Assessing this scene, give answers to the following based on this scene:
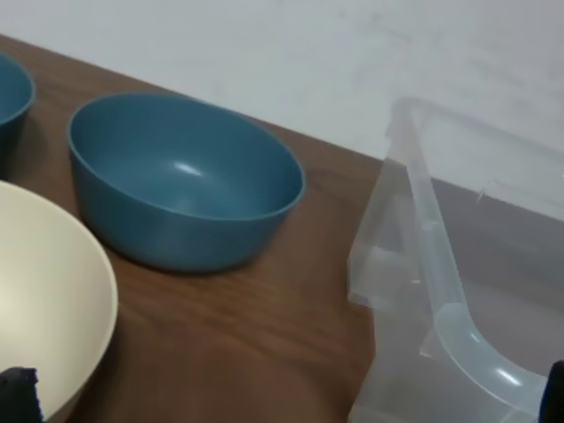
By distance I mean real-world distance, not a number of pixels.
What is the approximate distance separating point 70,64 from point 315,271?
1.196ft

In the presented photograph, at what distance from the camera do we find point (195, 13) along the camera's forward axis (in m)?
0.55

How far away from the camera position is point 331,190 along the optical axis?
1.713 feet

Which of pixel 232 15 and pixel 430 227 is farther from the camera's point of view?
pixel 232 15

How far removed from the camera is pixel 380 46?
555 mm

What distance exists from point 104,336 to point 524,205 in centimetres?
32.4

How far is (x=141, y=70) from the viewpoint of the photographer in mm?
589

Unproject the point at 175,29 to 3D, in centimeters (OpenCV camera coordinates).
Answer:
(-11.4, -19.5, 56.3)

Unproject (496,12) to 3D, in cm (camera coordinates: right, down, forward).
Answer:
(21.7, -20.2, 52.9)

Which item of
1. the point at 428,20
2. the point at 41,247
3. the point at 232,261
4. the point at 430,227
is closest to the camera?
the point at 430,227

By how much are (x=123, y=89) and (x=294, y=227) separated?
0.832ft

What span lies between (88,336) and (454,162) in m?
0.28

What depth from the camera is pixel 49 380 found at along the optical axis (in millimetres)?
252

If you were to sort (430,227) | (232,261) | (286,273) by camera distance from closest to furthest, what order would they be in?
(430,227) → (232,261) → (286,273)

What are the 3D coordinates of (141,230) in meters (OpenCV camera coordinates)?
(-0.084, 0.012, 0.316)

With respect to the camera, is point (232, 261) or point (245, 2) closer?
point (232, 261)

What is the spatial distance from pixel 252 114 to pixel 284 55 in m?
0.08

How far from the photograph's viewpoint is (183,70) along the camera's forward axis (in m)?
0.58

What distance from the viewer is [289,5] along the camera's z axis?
1.776 ft

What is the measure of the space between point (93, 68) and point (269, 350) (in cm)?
40.0

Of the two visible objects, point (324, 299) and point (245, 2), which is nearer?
point (324, 299)

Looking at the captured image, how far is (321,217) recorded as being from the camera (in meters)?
0.47

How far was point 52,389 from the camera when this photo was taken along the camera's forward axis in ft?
0.81
